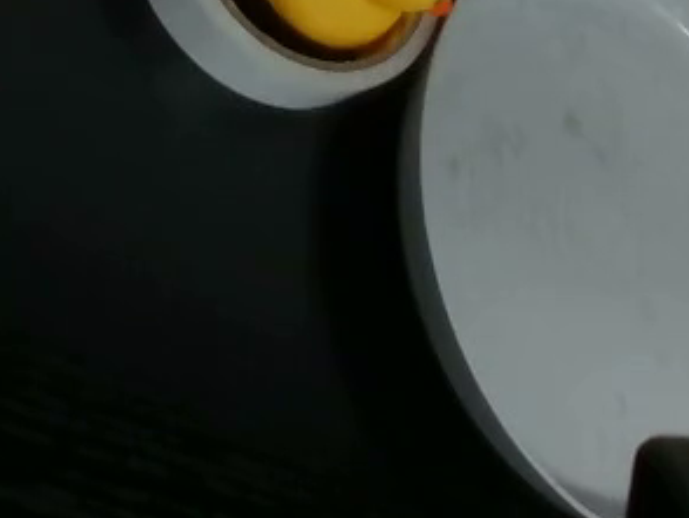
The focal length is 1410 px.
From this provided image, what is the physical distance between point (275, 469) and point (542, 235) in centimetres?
12.1

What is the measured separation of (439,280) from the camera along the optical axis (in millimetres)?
369

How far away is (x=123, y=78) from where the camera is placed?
1.137ft

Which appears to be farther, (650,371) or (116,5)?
(650,371)

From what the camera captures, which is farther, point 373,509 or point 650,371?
point 650,371

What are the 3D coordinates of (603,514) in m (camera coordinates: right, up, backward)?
(0.072, -0.071, -0.413)

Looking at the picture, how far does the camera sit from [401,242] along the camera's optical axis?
385mm

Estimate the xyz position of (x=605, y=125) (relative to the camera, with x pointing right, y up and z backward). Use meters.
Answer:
(0.081, 0.042, -0.455)

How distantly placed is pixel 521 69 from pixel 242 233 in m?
0.119

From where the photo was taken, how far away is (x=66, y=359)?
0.321 m

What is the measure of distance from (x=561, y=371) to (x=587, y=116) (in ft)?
0.277

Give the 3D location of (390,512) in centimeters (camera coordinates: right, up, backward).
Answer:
(1.1, -6.5, -37.4)

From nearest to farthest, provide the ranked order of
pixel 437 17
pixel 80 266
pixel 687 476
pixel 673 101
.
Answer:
pixel 687 476 → pixel 80 266 → pixel 437 17 → pixel 673 101

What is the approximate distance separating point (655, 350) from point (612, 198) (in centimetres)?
4.8

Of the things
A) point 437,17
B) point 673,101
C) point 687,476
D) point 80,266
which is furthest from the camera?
point 673,101

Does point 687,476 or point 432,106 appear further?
point 432,106

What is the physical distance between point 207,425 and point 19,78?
95 mm

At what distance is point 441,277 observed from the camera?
36.9 cm

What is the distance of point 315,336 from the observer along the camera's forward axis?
0.369 metres

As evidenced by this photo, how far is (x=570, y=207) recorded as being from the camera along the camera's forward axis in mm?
438

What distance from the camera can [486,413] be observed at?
1.229 ft

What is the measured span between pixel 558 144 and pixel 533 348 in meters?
0.067

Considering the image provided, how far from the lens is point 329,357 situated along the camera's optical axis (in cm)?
37.1
